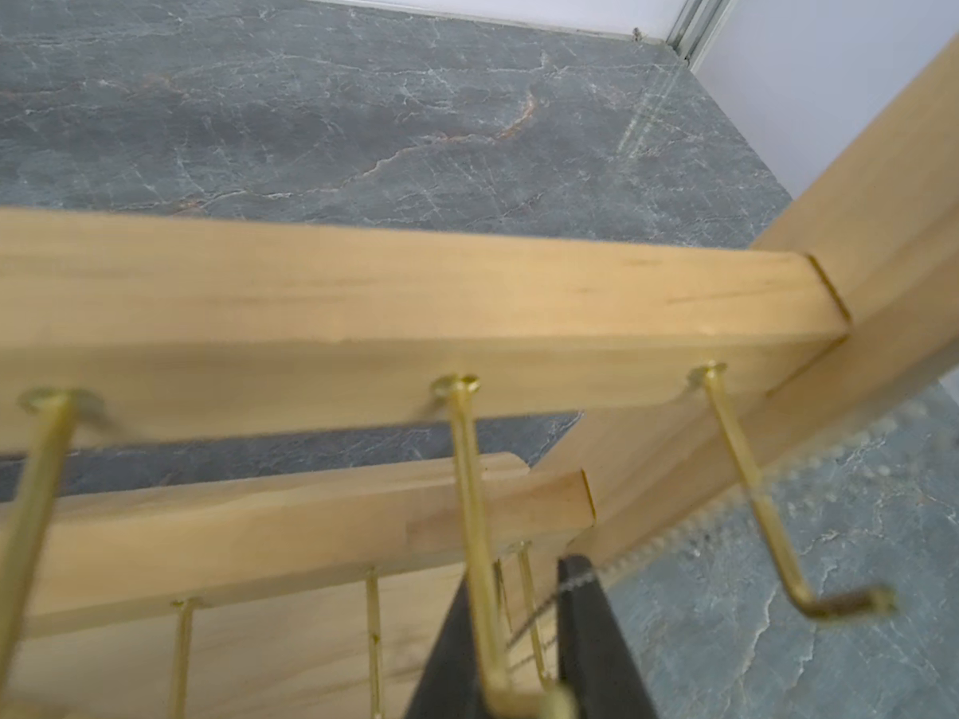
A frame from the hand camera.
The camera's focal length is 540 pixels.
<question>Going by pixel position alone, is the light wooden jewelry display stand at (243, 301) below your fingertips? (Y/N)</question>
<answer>N</answer>
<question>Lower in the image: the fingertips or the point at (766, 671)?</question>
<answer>the point at (766, 671)</answer>
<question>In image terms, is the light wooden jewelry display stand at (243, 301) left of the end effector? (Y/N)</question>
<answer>Y</answer>
